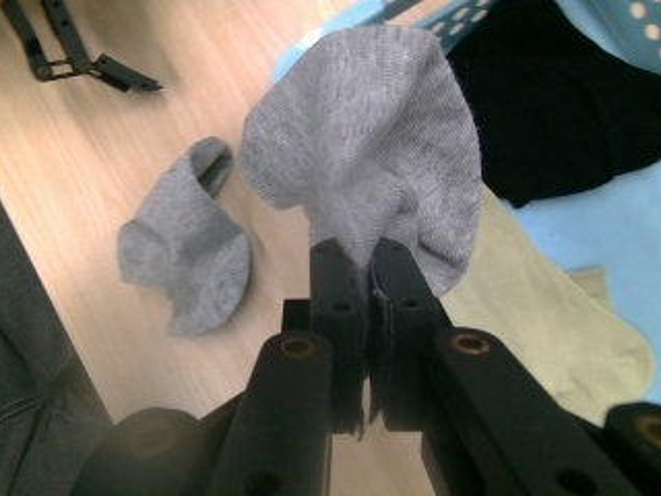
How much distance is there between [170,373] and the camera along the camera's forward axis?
29.8 centimetres

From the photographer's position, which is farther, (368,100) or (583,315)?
(583,315)

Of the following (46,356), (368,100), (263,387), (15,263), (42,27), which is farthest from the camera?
(46,356)

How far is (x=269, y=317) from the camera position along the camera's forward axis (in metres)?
0.294

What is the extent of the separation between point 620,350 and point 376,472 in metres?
0.163

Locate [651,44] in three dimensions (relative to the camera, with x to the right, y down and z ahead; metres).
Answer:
(0.185, -0.117, 0.263)

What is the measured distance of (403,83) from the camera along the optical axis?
0.345ft

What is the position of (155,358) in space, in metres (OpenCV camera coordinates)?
(-0.118, 0.075, 0.300)

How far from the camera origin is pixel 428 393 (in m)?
0.078

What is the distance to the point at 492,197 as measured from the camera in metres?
0.275

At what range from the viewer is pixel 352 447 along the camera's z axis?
0.286 meters

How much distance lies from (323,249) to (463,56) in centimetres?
21.7

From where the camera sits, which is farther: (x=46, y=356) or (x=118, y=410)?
(x=46, y=356)

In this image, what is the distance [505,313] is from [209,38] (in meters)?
0.264

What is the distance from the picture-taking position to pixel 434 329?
0.258 ft

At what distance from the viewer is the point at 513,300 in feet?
0.895

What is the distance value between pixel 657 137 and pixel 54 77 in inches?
13.98
